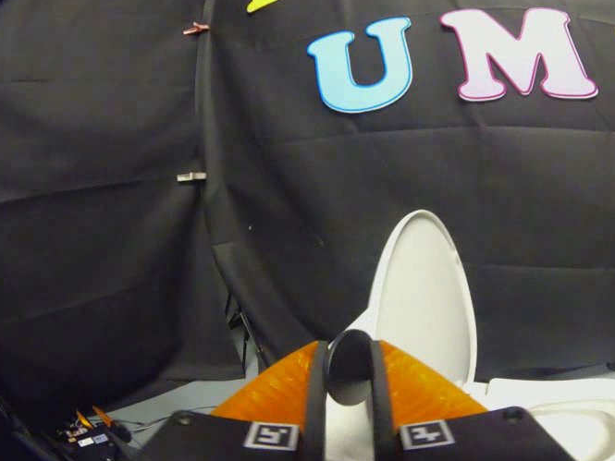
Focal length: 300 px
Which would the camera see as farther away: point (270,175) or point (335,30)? My answer is point (270,175).
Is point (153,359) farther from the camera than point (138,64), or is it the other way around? Point (153,359), it's more distant.
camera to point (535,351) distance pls About 652mm.
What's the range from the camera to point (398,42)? Maybe 643mm.
